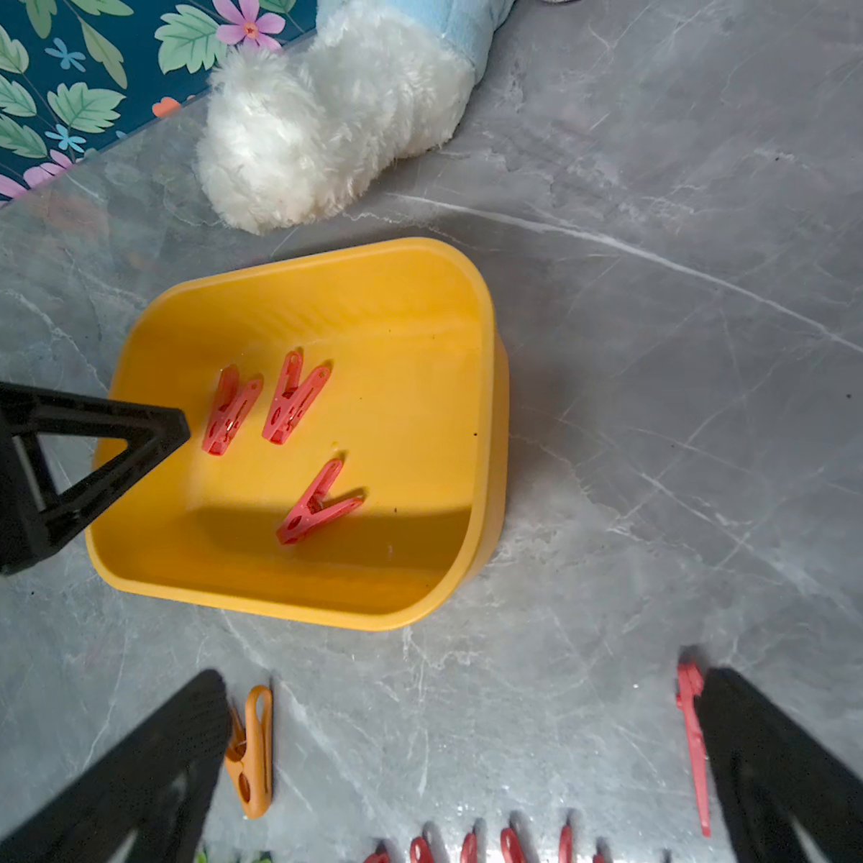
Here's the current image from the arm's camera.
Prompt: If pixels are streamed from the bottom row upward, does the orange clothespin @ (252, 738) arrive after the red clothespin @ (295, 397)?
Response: no

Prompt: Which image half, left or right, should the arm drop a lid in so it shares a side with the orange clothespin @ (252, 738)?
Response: left

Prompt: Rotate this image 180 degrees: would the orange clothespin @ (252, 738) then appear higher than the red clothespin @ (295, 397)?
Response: yes

